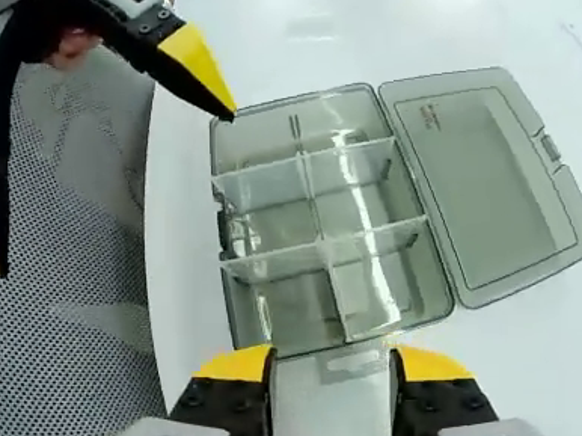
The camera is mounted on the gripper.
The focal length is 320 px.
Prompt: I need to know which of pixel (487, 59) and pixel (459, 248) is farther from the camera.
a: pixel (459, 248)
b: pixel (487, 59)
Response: b

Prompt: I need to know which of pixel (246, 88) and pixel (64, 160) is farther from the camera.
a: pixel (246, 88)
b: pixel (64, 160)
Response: a

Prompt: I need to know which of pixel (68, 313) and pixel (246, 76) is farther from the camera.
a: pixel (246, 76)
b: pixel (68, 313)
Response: a

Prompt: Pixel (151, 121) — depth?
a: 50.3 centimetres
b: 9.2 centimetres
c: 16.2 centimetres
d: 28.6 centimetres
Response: d

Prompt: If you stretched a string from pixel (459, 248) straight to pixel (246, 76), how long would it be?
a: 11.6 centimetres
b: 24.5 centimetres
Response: b

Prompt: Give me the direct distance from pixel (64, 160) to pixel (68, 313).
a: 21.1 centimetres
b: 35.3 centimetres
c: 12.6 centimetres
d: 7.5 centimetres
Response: c

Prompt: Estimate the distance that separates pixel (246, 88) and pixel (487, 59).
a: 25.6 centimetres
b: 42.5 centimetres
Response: a

